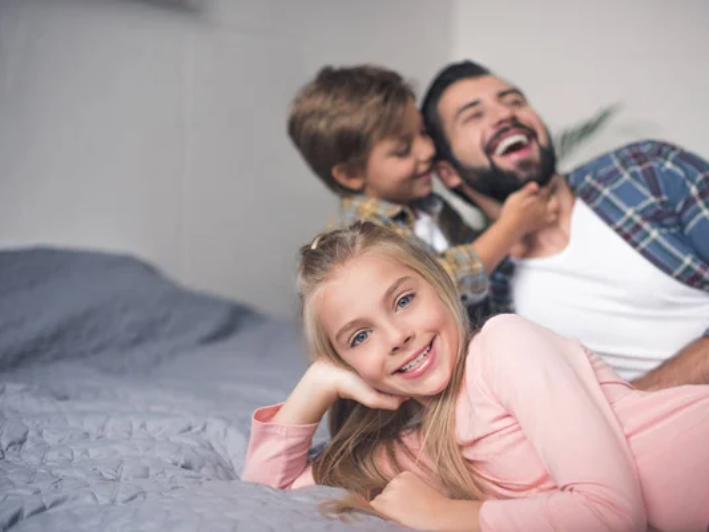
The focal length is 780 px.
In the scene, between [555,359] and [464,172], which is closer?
[555,359]

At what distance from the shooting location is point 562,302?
1391 millimetres

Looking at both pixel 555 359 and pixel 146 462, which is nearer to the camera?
pixel 555 359

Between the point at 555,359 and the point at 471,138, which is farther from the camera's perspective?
the point at 471,138

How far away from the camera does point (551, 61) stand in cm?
247

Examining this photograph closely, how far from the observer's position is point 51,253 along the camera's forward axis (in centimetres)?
183

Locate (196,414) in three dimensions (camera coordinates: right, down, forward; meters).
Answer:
(-0.25, 0.23, 1.22)

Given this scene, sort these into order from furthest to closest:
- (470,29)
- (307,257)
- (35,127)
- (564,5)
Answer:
(470,29), (564,5), (35,127), (307,257)

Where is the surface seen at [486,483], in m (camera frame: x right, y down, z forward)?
(0.15, 0.24, 0.86)

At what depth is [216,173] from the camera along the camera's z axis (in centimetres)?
229

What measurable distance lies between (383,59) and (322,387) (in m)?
2.03

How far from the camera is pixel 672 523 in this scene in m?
0.76

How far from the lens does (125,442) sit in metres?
1.06

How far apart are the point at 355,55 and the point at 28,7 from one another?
1.11 meters

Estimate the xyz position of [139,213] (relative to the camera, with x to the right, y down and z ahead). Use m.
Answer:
(-0.60, -0.15, 2.15)

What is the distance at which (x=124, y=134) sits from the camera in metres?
2.10

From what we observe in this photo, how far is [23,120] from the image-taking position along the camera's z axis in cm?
192

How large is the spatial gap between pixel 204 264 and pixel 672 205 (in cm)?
138

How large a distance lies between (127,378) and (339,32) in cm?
154

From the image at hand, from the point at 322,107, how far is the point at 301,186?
3.16 ft

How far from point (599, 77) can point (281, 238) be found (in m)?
1.10

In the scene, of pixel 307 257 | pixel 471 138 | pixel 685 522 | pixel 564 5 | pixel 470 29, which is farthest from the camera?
pixel 470 29

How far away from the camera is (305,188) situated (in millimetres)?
2508
